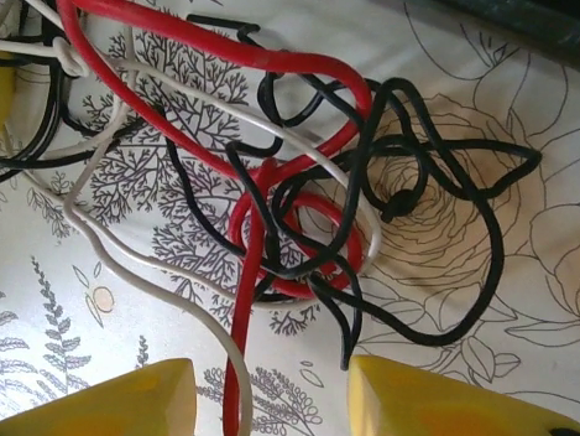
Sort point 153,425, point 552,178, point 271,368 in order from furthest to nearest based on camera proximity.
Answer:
point 271,368 > point 552,178 > point 153,425

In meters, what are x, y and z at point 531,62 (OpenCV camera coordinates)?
(0.044, -0.029, 0.089)

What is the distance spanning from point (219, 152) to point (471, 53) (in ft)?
0.191

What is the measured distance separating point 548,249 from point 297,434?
0.070 metres

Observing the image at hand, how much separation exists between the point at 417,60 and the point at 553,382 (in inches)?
2.67

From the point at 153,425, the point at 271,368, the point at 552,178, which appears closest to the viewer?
the point at 153,425

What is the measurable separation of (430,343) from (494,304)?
0.58 inches

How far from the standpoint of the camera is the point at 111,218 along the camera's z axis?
0.421 feet

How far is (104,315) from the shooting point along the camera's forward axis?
134 millimetres

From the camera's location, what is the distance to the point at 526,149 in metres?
0.091

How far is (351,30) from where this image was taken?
0.099m

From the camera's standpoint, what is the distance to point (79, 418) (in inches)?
2.81

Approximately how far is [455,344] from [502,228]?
1.02 inches

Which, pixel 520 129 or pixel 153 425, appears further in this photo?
pixel 520 129

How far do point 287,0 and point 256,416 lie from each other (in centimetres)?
9.8

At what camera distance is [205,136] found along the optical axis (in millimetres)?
115

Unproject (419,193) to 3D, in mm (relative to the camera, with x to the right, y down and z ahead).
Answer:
(26, -5, 98)

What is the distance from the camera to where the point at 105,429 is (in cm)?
7.2

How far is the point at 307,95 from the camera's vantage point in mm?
105

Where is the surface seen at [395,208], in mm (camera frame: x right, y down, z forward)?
(22, -2, 101)

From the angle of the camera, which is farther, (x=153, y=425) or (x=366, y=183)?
(x=366, y=183)

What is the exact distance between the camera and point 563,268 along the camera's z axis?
93 mm
